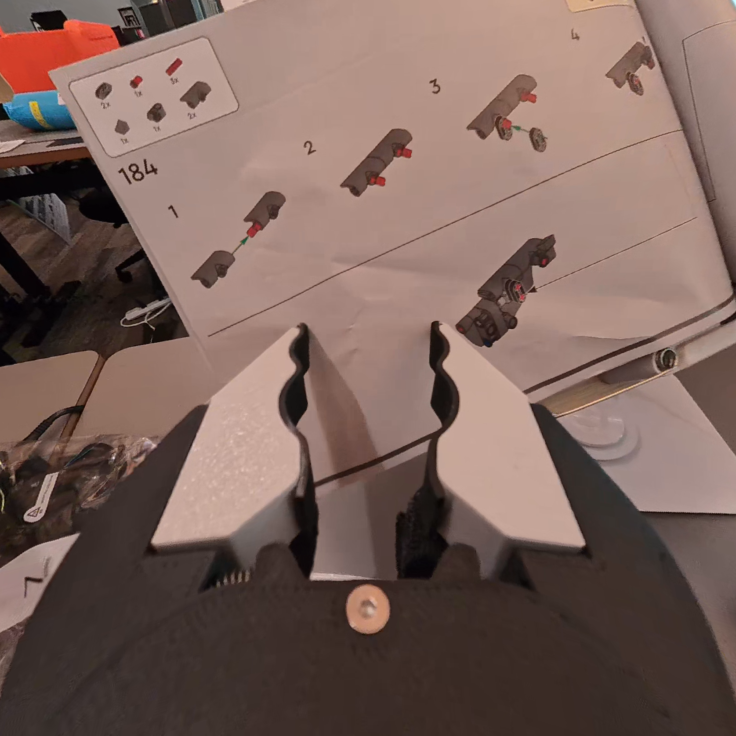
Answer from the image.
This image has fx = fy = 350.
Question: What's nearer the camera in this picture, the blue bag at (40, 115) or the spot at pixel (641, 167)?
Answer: the spot at pixel (641, 167)

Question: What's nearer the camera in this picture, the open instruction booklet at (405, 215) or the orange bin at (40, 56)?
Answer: the open instruction booklet

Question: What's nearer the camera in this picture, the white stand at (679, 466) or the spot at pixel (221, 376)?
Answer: the spot at pixel (221, 376)

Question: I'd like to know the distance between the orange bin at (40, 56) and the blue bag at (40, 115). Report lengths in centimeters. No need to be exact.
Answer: 22 cm

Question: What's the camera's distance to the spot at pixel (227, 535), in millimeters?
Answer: 62 mm

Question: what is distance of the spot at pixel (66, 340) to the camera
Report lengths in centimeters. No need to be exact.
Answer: 171 cm

